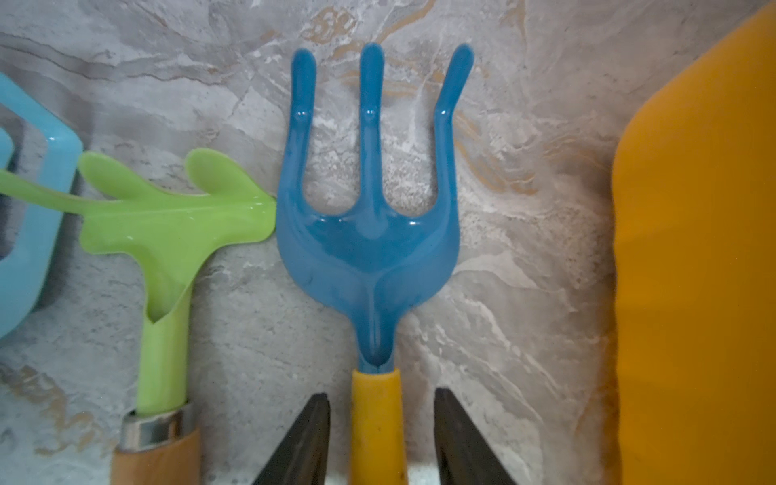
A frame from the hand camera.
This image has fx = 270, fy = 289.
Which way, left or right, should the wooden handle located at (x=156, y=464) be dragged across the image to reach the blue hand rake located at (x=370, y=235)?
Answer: right
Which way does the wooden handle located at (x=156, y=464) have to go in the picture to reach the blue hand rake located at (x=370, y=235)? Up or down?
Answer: up
